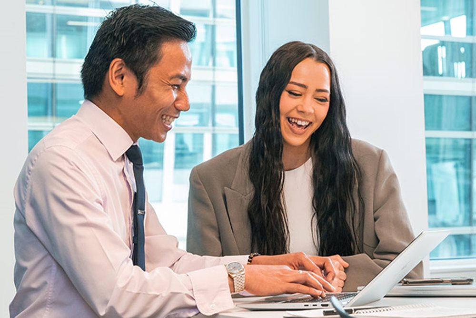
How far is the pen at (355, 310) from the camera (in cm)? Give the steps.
Edges: (322, 312), (387, 307)
Physical size across the line of sight ≈ 9.3 cm
Size in the image = sqrt((387 - 322)^2 + (312 - 307)^2) = 65 px
Focal length ≈ 1040 px
Depth = focal length * physical size / size in the image = 1040 * 9.3 / 65 = 148.8 cm
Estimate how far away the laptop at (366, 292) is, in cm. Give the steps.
Edges: (248, 309), (446, 230)
Physical size across the line of sight ≈ 32.9 cm
Size in the image = sqrt((446 - 248)^2 + (309 - 230)^2) = 213 px
Depth = focal length * physical size / size in the image = 1040 * 32.9 / 213 = 160.6 cm
